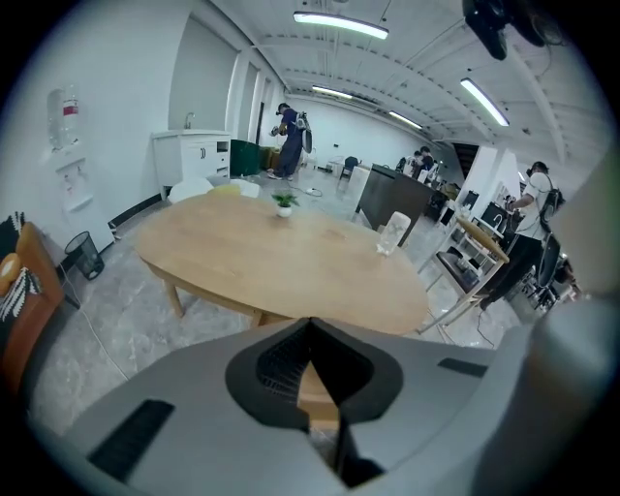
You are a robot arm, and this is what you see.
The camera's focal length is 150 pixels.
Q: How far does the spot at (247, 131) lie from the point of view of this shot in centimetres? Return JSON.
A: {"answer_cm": 291.2}
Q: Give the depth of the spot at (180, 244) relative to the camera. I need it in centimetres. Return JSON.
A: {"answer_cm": 32.5}
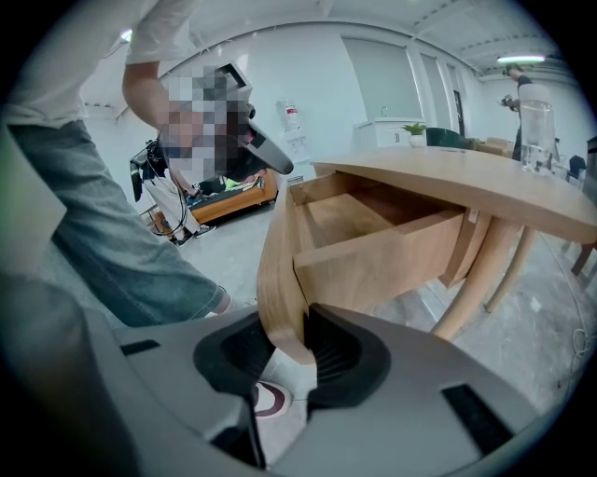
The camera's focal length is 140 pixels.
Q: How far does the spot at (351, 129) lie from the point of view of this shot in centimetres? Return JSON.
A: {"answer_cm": 172.3}
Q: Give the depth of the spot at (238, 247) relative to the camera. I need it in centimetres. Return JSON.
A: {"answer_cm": 106.0}
